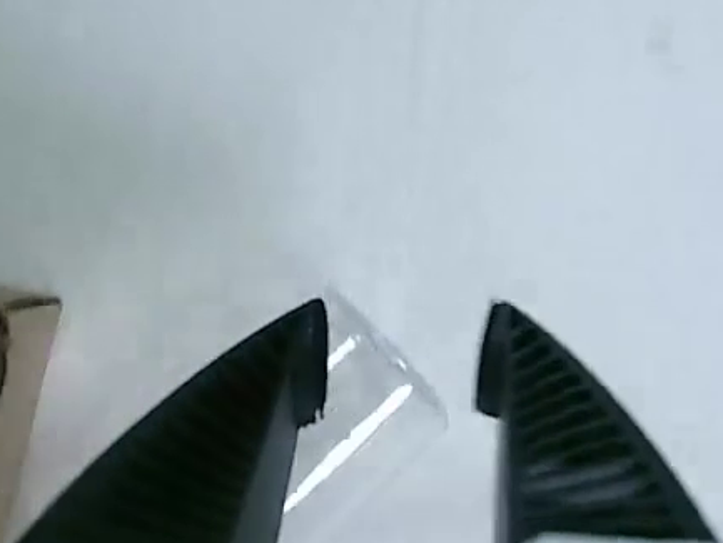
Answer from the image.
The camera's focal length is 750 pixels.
The distance from the camera to the point at (116,365) exceeds that to the point at (182,515) by 9.8 centimetres.
